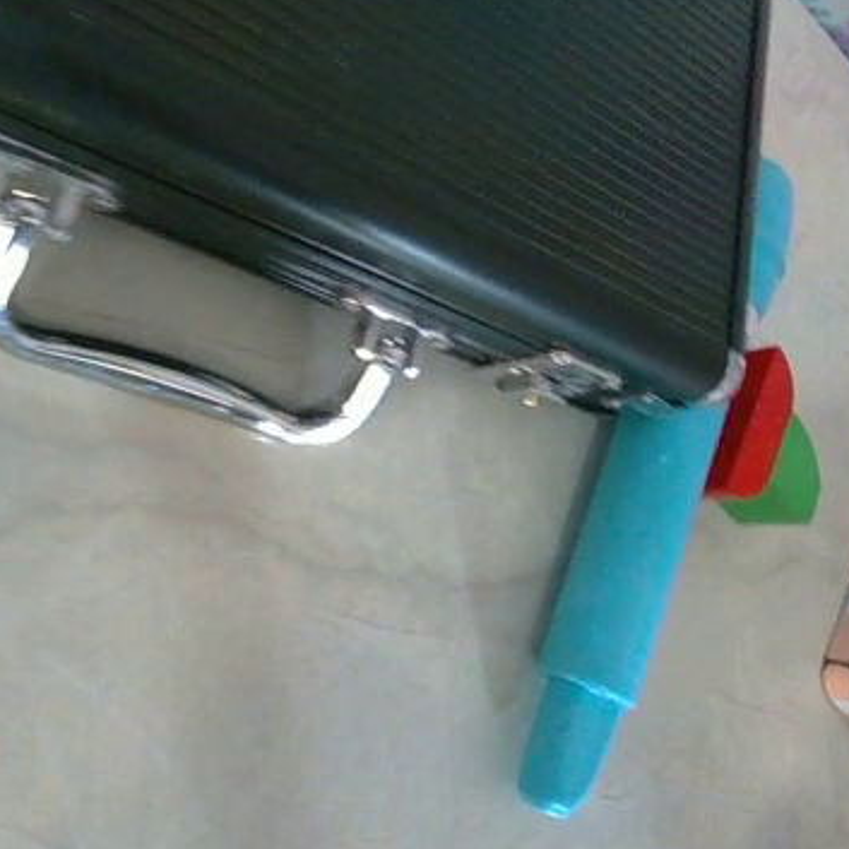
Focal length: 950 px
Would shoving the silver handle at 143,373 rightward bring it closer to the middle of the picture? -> yes
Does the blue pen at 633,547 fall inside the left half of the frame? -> no
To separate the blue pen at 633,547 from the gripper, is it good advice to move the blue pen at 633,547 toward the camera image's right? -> yes
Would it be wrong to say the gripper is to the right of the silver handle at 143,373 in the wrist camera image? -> no
